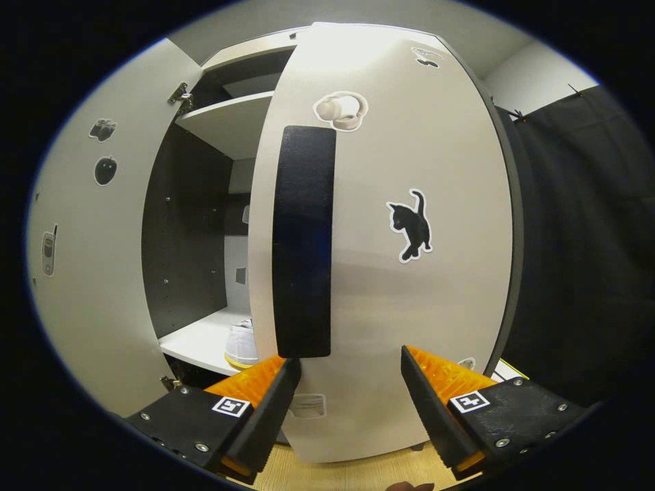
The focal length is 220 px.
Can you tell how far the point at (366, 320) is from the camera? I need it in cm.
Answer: Somewhere near 15.9 cm.
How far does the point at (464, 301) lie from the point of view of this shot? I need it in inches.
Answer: 6.4 in.
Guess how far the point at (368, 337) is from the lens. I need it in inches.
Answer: 6.3 in from the camera.
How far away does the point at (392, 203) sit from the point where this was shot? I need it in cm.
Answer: Maybe 15.9 cm.
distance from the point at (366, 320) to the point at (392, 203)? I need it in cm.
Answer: Estimated: 10.5 cm.
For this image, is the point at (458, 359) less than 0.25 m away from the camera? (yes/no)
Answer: yes
